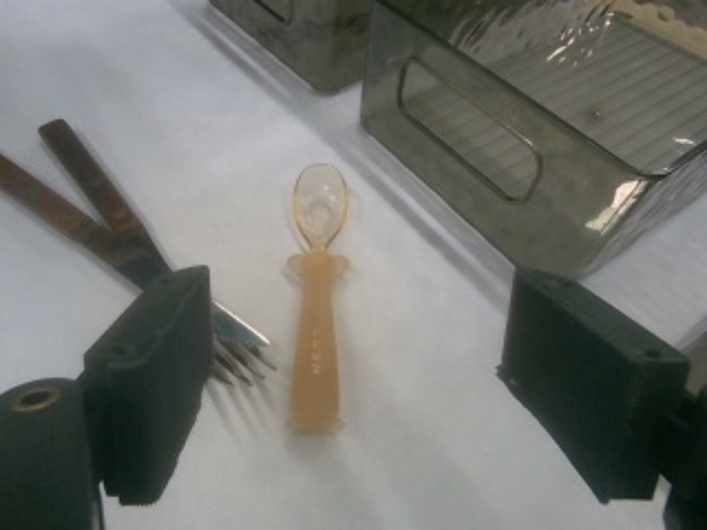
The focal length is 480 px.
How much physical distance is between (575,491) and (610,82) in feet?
0.878

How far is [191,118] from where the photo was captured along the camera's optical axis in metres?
0.279

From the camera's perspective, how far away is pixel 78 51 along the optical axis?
0.309 meters

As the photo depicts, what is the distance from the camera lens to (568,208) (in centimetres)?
19.2

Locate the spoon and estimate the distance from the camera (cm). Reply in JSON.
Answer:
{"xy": [317, 299], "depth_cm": 20.1}

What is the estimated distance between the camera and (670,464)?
0.070 m

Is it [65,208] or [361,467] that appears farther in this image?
[65,208]

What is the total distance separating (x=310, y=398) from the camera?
17.3 centimetres

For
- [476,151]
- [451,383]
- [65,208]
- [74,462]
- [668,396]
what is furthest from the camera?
[476,151]

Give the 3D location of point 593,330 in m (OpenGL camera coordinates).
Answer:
(0.037, -0.010, -0.078)

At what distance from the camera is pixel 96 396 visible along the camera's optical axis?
2.48 inches

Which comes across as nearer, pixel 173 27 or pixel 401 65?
pixel 401 65

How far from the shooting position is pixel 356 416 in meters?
0.185

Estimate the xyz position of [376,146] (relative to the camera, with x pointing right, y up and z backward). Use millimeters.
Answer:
(13, 68, -277)

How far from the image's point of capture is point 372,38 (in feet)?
0.784

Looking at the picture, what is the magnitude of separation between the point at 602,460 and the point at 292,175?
0.694 ft

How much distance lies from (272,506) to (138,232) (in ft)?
0.443
